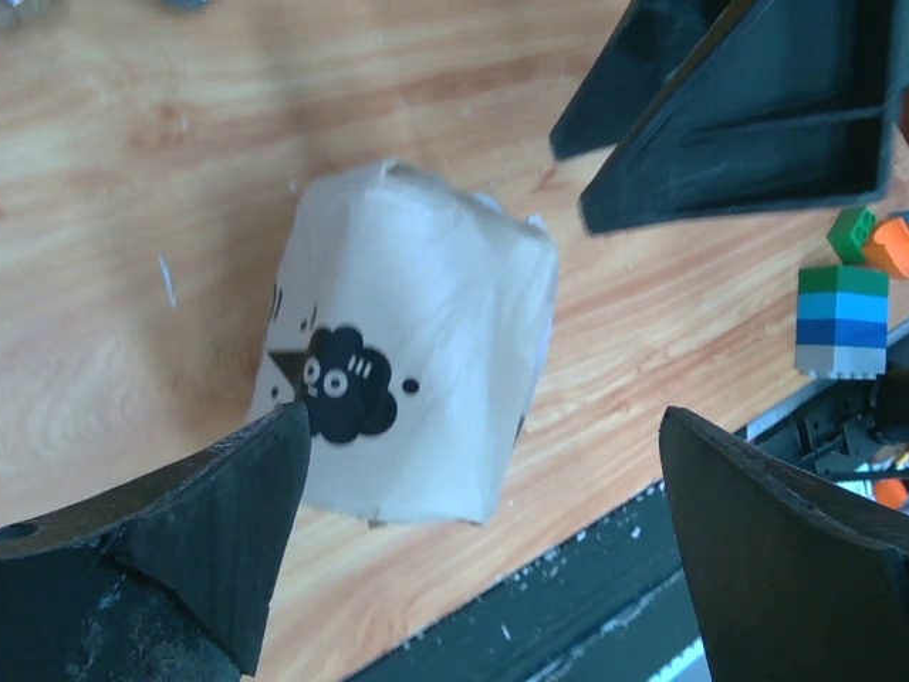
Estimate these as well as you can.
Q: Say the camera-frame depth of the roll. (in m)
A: roughly 0.205 m
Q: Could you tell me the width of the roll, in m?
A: roughly 0.109 m
